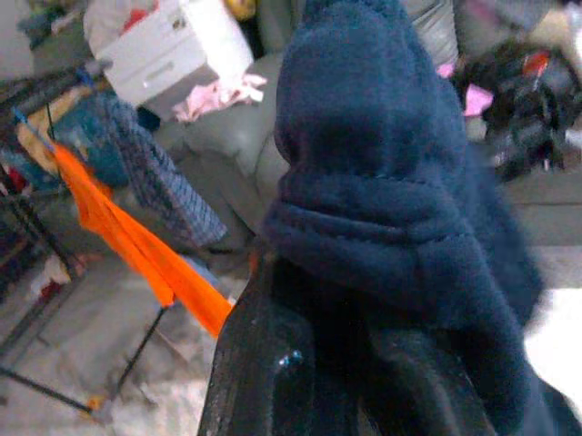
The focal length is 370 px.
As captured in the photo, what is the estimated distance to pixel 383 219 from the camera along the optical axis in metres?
0.060

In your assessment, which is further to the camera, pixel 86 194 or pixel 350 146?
pixel 86 194

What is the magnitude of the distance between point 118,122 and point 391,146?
861mm

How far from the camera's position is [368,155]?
0.061 m

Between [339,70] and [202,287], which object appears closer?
[339,70]

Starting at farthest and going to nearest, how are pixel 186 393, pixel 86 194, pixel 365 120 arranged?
pixel 186 393 > pixel 86 194 > pixel 365 120

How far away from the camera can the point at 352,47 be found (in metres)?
0.065

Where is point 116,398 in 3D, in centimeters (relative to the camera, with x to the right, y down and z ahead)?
(-53.5, 55.0, 109.9)

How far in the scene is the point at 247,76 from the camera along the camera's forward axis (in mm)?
1115

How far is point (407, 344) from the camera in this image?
0.055 metres

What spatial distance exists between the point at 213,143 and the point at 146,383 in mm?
747

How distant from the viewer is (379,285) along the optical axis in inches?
2.29

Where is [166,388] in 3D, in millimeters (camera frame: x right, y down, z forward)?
(-369, 500, 1059)

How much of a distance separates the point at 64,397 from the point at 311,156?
123.4cm

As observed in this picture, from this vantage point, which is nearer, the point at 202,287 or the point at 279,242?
the point at 279,242

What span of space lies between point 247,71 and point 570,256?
1.100 metres

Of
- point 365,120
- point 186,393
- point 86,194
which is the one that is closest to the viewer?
point 365,120

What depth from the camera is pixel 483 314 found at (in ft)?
0.192

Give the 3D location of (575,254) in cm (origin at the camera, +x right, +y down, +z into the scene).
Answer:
(72.7, 9.5, 92.7)

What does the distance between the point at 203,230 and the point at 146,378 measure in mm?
542

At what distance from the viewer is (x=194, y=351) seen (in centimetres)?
112.2

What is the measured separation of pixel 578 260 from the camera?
91.6cm

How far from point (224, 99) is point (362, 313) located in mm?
1053
